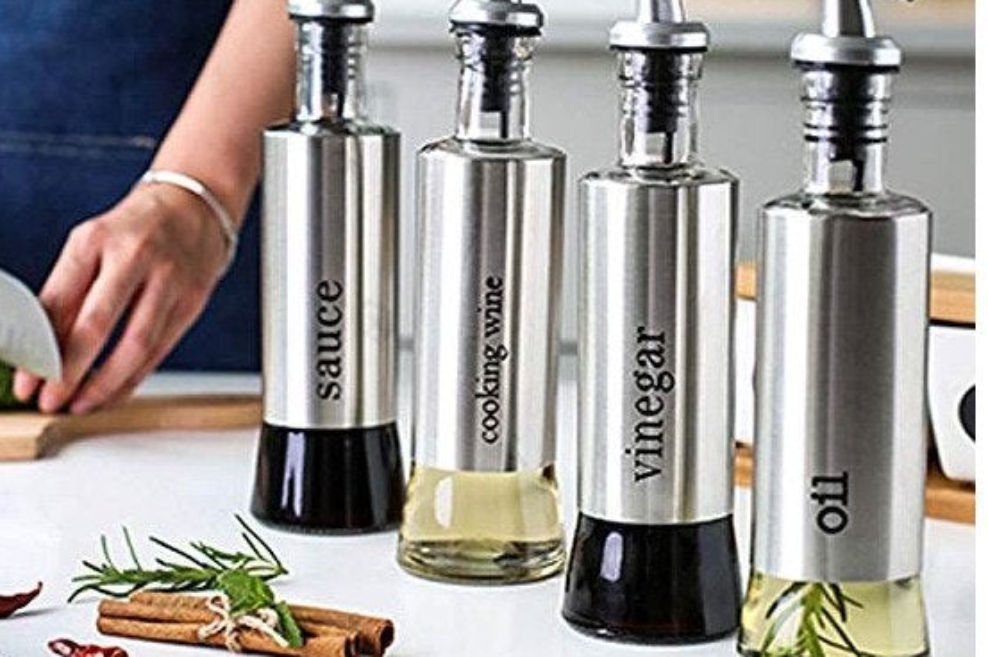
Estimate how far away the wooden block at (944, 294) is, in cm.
156.5
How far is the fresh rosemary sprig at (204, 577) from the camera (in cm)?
144.7
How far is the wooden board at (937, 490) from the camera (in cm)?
159.8
